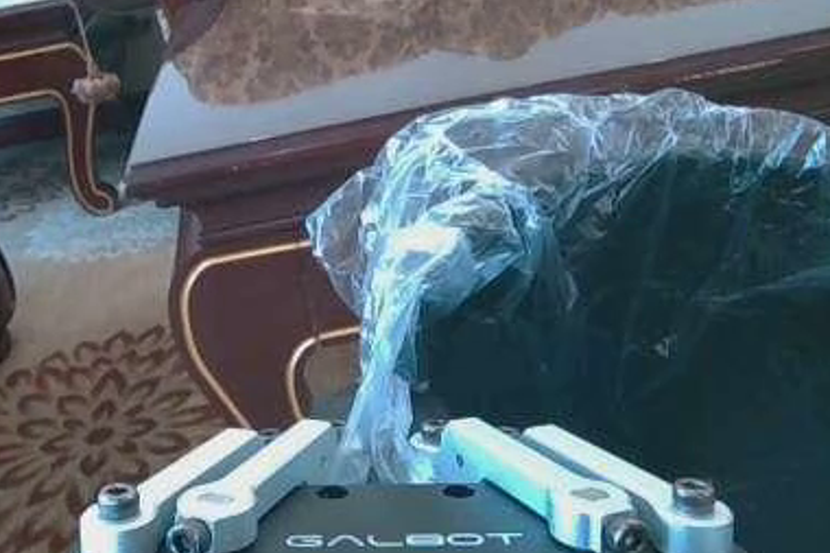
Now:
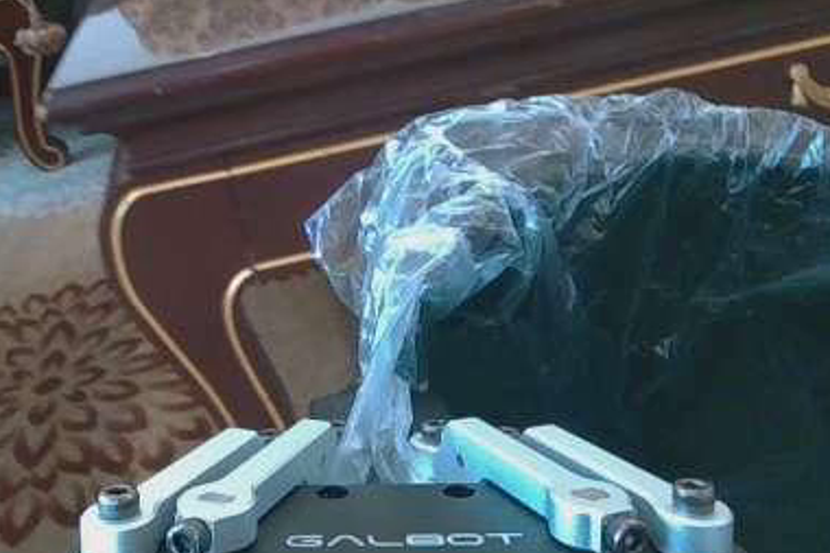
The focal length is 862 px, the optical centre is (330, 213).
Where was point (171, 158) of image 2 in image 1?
[242, 230]
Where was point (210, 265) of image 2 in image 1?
[275, 335]
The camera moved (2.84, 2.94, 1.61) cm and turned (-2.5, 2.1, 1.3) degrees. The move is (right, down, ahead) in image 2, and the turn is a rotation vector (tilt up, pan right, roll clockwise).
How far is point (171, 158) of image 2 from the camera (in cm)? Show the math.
Same point in image 1: (242, 230)
Lens distortion: small
Without the rotation = (242, 230) rotated by (2.5, -2.1, -1.3) degrees = (210, 195)
Parallax in x = 210 − 171 = 39 px
Pixels from centre = 210 − 330 = -120 px
Depth = (focal length × move right − pixels from centre × move ahead) / parallax = (862 × 2.84 − (-120) × 1.61) / 39 = (2448.08 − (-193.2)) / 39 = 2641.28 / 39 = 67.7 cm
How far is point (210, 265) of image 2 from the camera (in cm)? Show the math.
Same point in image 1: (275, 335)
Lens distortion: small
Without the rotation = (275, 335) rotated by (2.5, -2.1, -1.3) degrees = (246, 299)
Parallax in x = 246 − 210 = 36 px
Pixels from centre = 246 − 330 = -84 px
Depth = (focal length × move right − pixels from centre × move ahead) / parallax = (862 × 2.84 − (-84) × 1.61) / 36 = (2448.08 − (-135.24)) / 36 = 2583.32 / 36 = 71.8 cm
